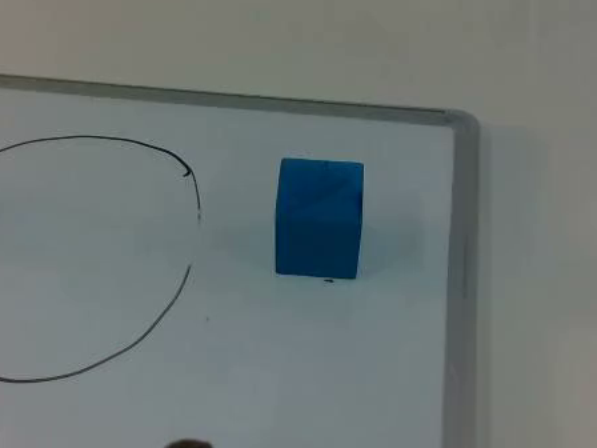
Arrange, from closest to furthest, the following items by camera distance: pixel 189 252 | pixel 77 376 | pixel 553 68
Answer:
pixel 77 376
pixel 189 252
pixel 553 68

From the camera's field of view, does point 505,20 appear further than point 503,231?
Yes

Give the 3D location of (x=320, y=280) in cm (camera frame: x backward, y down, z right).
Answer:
(-48.1, 3.4, 1.3)

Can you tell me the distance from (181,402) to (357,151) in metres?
0.23

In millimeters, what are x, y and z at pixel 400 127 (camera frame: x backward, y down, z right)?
(-579, -67, 71)

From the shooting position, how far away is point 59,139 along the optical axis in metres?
0.57

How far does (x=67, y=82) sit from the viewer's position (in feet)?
2.04

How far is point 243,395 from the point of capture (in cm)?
42.4

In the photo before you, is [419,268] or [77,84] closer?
[419,268]

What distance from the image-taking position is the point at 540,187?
0.54 metres

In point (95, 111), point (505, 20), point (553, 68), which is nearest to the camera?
point (95, 111)

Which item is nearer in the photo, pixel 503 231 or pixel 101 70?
pixel 503 231

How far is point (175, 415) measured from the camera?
416mm

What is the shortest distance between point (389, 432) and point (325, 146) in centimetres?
22.5

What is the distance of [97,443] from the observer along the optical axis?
405 mm

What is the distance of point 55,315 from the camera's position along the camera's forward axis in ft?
1.52

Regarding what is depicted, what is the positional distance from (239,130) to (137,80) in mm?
105

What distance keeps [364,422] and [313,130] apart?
235 mm

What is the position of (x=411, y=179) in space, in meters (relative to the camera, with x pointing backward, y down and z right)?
(-0.543, -0.029, 0.074)

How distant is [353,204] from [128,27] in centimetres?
32.2

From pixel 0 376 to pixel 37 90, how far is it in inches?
10.24

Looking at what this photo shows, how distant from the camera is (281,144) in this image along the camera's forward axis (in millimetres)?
567

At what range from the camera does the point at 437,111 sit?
59.1cm
